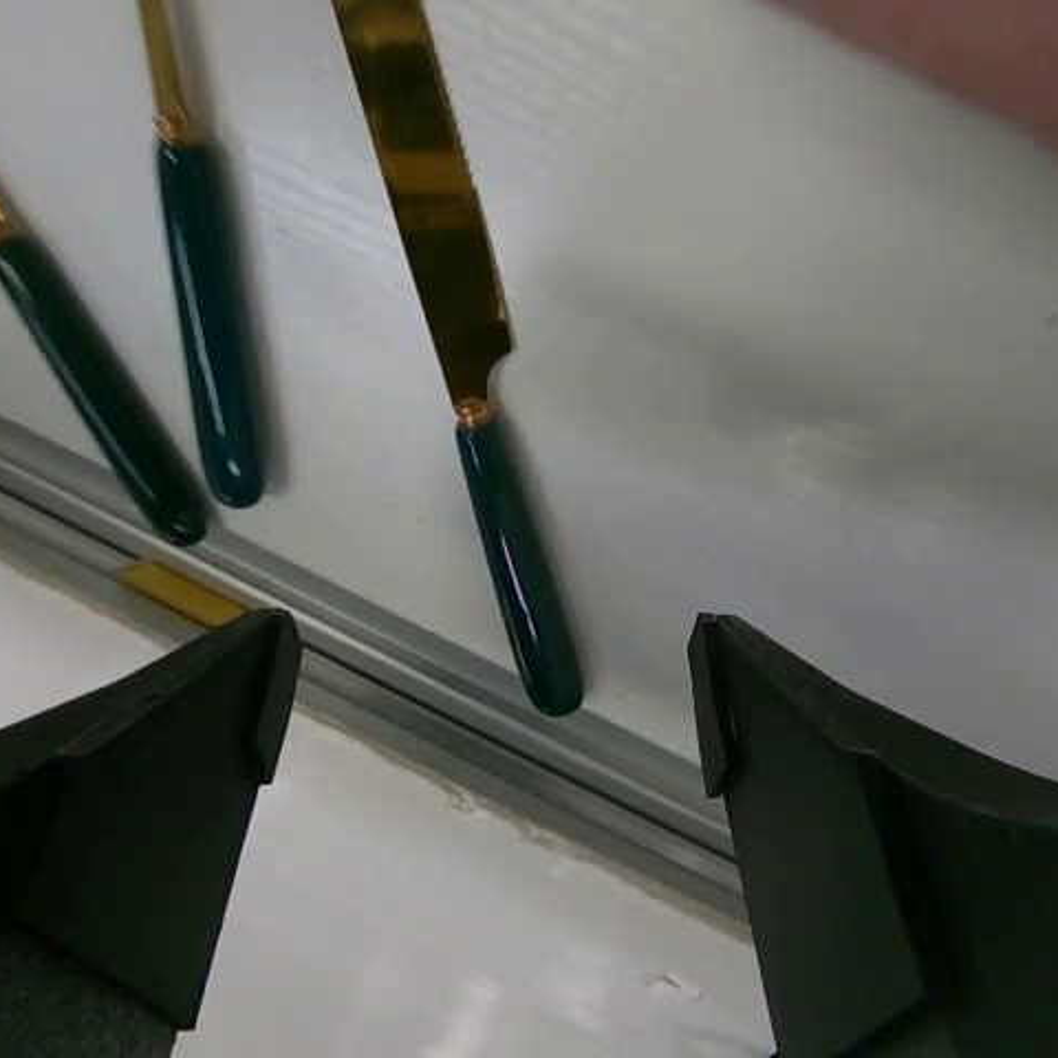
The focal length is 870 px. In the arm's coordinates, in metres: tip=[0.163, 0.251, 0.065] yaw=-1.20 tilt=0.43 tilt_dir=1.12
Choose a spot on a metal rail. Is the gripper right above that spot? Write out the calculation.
Metal rail: at (461, 728)
Spot straight below the gripper: (572, 487)
Error right in the picture ≈ -0.031 m
Error up in the picture ≈ -0.086 m
Picture right, in the arm's axes = (cos(yaw), sin(yaw)) = (cos(-1.20), sin(-1.20)) = (0.362, -0.932)
Picture up, in the arm's axes = (-sin(yaw), cos(yaw)) = (0.932, 0.362)
Move = error right · picture right + error up · picture up = -0.031 · (0.362, -0.932) + (-0.086) · (0.932, 0.362) = (-0.091, -0.002) m
Target = tip + move = (0.163, 0.251) + (-0.091, -0.002) = (0.072, 0.249) m
Distance to move = √((-0.091)² + (-0.002)²) = 0.091 m
Lined up (within 0.02 m)? 0.091 ≥ 0.02, so no
